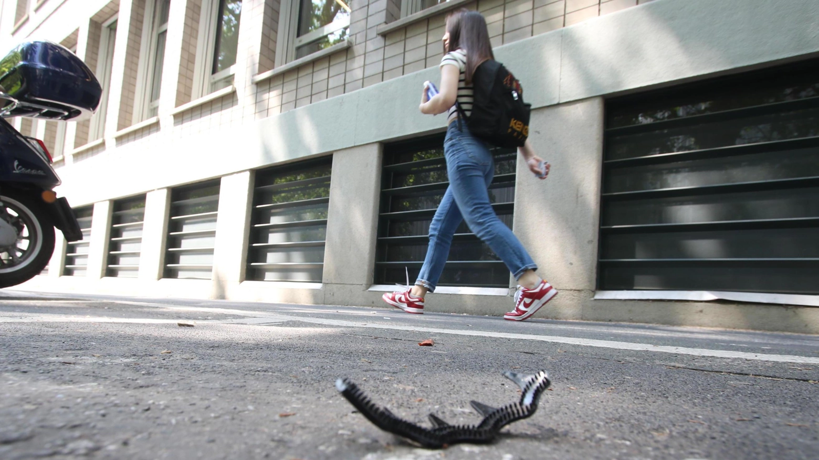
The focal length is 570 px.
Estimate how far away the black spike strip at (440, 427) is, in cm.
78.0
